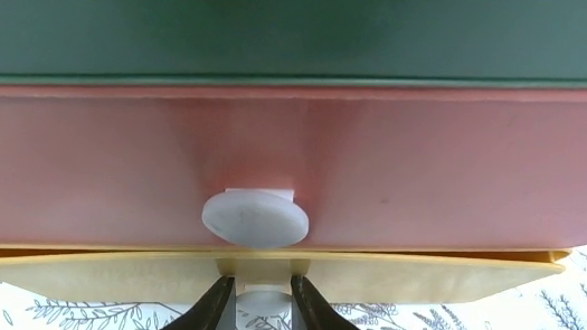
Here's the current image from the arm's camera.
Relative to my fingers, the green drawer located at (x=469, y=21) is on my right.
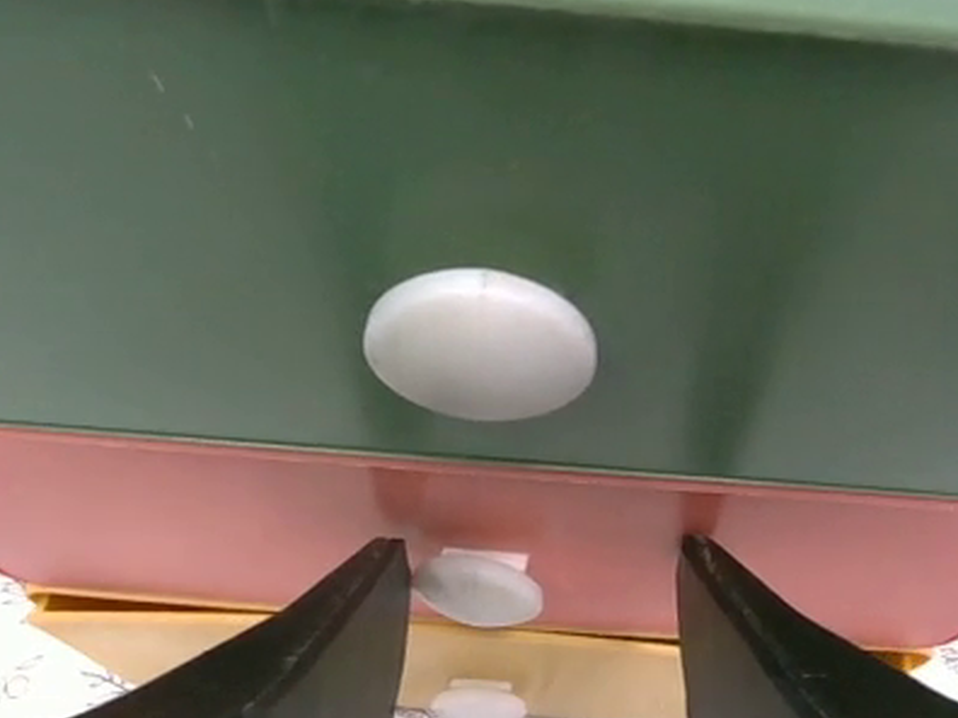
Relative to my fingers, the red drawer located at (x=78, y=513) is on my left.
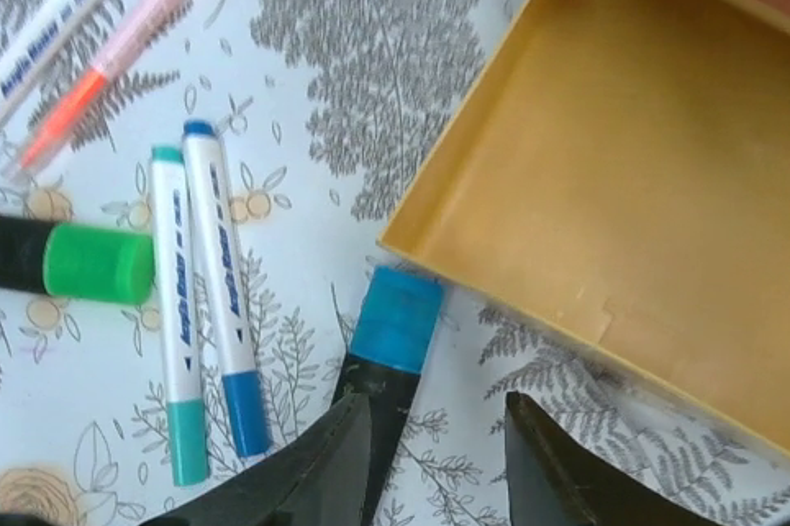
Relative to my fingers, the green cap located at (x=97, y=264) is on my left.
